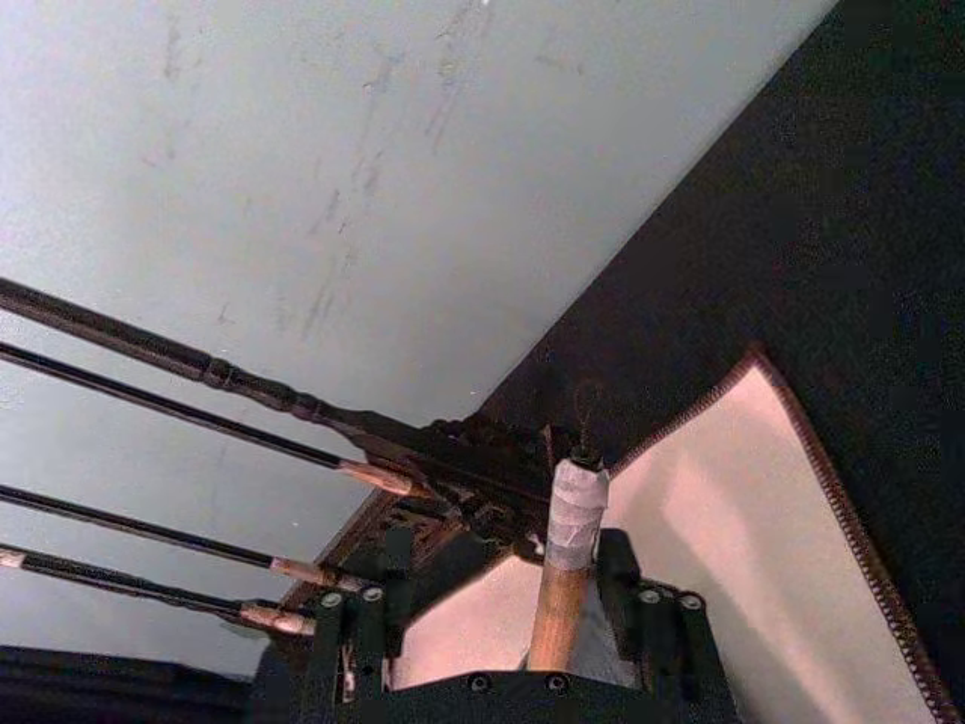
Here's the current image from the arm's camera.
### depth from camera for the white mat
23.9 centimetres

